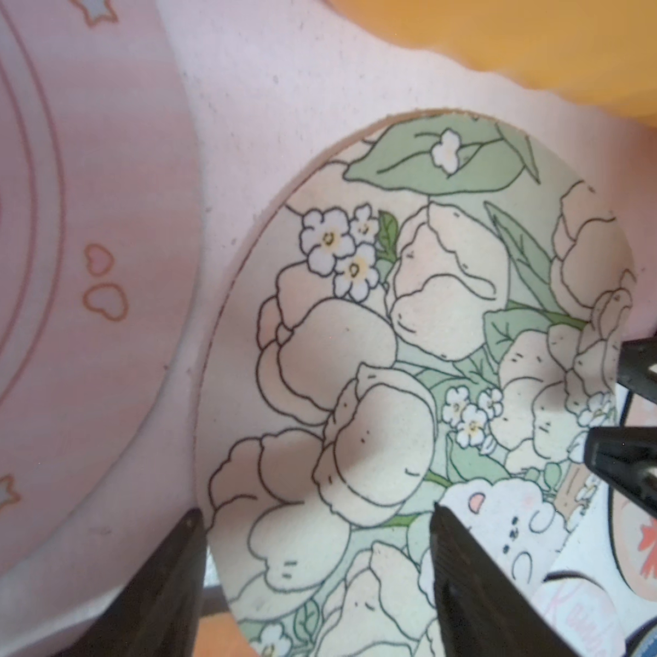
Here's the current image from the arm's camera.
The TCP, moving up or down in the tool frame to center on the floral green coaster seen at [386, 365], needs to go 2.6 cm up.
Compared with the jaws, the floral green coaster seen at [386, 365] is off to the right.
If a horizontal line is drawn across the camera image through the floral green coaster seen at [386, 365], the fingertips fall below it.
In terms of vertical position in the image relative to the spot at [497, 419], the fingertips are further down.
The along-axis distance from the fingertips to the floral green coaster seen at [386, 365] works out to 3.4 cm.
